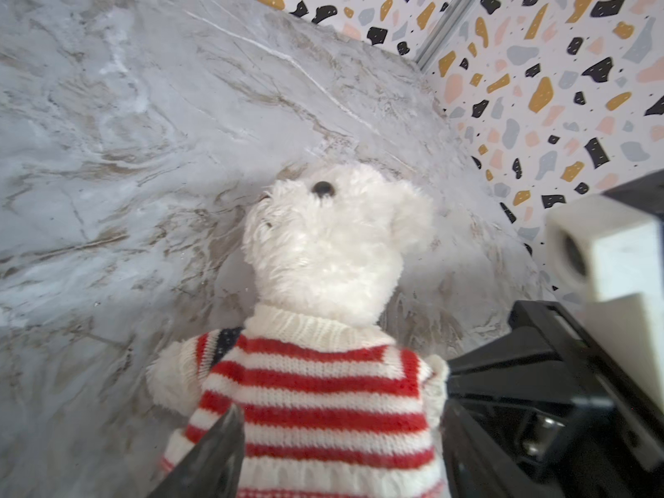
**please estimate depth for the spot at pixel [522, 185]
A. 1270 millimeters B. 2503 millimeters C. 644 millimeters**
C

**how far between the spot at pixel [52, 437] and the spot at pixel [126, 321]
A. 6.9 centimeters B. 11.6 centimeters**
A

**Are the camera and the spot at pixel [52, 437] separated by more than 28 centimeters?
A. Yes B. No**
B

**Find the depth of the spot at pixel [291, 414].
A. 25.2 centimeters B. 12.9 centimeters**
B

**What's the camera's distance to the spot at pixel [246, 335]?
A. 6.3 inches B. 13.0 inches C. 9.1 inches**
A

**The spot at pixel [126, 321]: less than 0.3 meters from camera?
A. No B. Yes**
B

